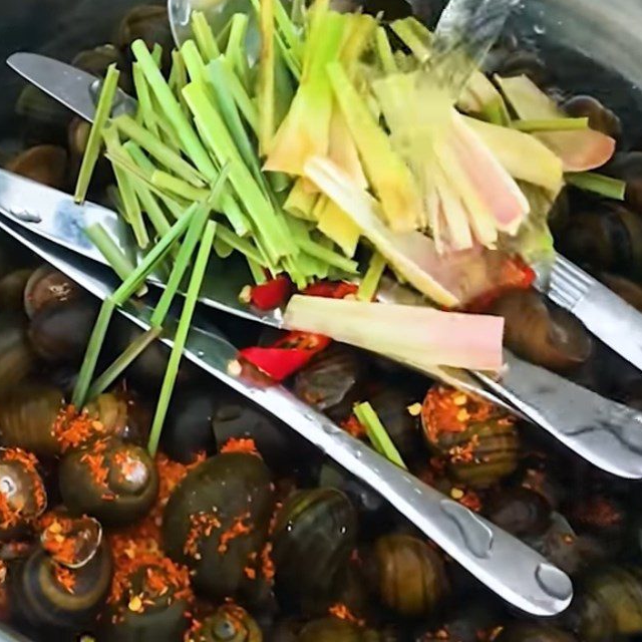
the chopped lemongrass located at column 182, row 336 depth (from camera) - 49.3 cm
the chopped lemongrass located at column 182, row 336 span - 6.6 cm
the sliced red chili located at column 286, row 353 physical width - 1.0 cm
